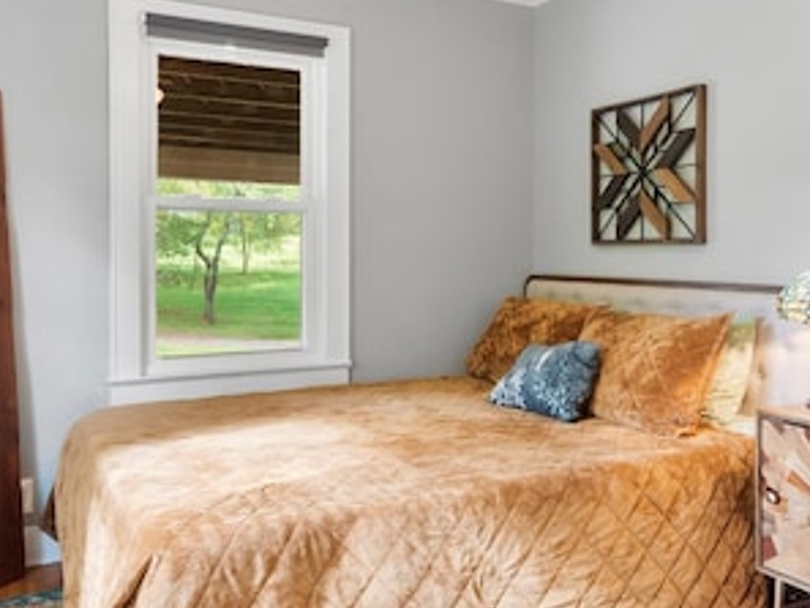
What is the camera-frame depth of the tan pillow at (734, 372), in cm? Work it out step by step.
Edge pixels: (746, 317), (722, 427)
Actual span across the line of sight ≈ 38.4 cm
Span in pixels = √((746 - 722)² + (427 - 317)²) = 113 px
Focal length ≈ 820 px
Distance from the camera = focal length × actual span / span in pixels = 820 × 38.4 / 113 = 278.7 cm
